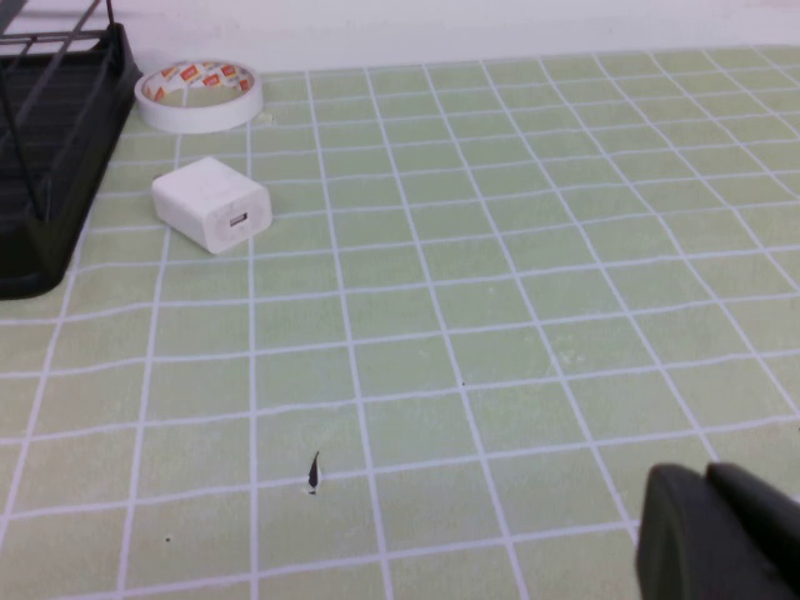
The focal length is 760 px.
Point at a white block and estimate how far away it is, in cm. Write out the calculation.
Pixel: (218, 206)
Edges: (166, 174), (256, 231)
Size in pixels = √((256 − 166)² + (231 − 174)²) = 107 px
Physical size ≈ 6.1 cm
Distance = focal length × physical size / size in pixels = 760 × 6.1 / 107 = 43.3 cm
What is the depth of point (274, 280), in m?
0.41
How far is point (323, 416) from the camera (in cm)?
34.0
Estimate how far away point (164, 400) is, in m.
0.35
